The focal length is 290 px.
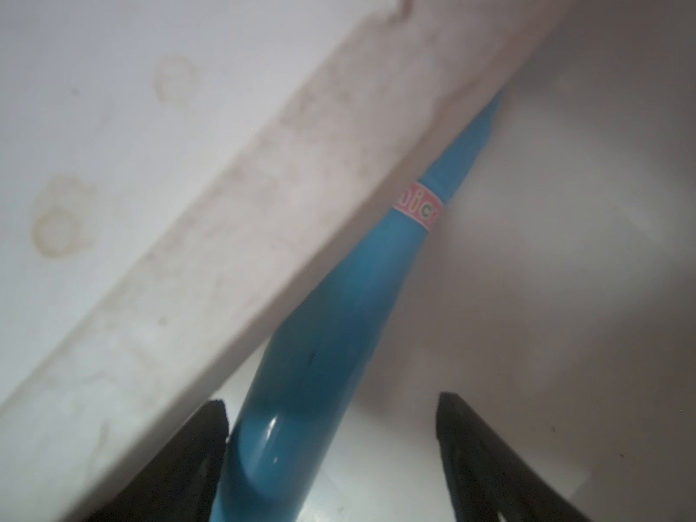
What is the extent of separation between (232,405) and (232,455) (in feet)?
0.12

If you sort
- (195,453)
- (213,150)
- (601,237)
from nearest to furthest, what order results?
(213,150)
(195,453)
(601,237)

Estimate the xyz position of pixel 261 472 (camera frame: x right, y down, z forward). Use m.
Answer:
(-0.024, 0.054, 0.080)

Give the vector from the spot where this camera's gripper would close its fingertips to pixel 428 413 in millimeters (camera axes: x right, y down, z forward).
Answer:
(39, 10, 30)

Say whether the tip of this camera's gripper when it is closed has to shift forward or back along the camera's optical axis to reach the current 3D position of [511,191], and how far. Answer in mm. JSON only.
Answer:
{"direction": "forward", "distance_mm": 29}

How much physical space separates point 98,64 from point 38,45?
0.052 feet

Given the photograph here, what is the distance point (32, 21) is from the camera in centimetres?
5.7

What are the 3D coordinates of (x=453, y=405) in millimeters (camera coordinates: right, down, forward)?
(31, 40, 90)

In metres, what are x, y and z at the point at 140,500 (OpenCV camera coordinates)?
(-0.041, 0.044, 0.055)

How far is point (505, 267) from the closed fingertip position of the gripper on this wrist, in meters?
0.09

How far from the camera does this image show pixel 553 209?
0.406ft

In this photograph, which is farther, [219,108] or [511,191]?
[511,191]

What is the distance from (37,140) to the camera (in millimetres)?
56

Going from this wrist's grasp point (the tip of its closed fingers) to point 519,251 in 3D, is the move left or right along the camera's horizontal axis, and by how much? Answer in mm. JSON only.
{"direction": "right", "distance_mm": 76}

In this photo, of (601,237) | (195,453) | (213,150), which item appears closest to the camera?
(213,150)

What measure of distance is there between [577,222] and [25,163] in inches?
6.77

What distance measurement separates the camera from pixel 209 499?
82mm

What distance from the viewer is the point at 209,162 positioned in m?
0.05

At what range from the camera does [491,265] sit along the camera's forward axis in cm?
12.6

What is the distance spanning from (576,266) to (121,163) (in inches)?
6.03

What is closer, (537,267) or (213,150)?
(213,150)

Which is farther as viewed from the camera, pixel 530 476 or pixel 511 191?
pixel 511 191

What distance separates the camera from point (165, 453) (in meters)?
0.07

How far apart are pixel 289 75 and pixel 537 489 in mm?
90

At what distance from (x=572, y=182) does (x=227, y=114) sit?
132 millimetres

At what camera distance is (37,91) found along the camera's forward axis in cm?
5.6

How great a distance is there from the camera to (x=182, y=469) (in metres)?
0.07
